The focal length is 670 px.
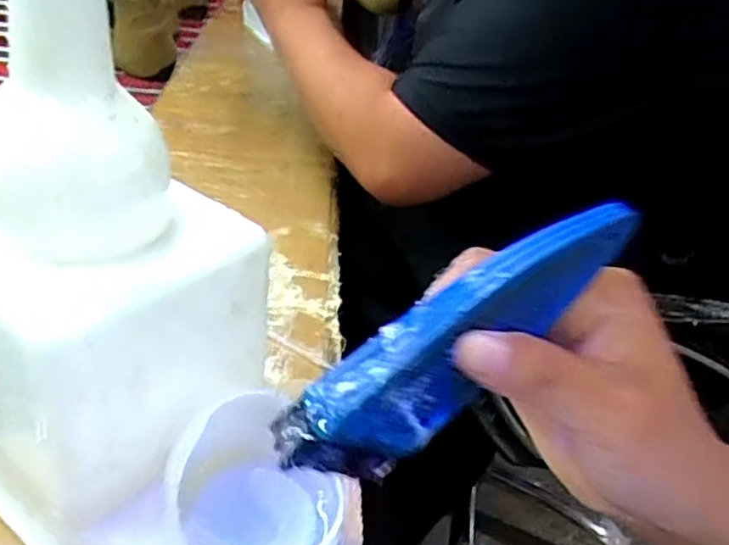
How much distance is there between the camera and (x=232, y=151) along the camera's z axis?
0.780 metres

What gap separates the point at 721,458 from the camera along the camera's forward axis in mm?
239

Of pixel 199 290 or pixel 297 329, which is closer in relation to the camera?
pixel 199 290

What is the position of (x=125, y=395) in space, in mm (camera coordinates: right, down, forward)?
(-103, 53, 292)

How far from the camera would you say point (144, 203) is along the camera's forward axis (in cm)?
30.0

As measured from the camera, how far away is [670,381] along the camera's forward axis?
0.224 m

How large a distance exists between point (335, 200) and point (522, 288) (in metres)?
0.521

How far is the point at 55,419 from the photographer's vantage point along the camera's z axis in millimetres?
278

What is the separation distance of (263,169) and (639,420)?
59.2 cm

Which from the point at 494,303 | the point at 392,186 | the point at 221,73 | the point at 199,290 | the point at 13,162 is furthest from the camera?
the point at 221,73

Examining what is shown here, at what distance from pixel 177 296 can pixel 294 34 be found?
44.7 centimetres

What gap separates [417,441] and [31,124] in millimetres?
199

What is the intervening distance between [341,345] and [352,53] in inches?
11.38

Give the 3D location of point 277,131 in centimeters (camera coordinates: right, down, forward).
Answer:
(-10.5, -17.1, 81.5)

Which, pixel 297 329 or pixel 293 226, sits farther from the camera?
pixel 293 226

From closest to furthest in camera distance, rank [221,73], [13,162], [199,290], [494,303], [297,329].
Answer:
[494,303], [13,162], [199,290], [297,329], [221,73]

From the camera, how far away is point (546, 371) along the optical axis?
0.690ft

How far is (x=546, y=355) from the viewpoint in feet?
0.699

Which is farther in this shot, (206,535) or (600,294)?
(206,535)

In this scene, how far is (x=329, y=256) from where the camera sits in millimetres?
624

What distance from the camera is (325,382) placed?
0.221 m

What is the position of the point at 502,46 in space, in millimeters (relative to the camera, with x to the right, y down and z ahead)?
(135, -220, 652)

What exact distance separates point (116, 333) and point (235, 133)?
1.851 feet
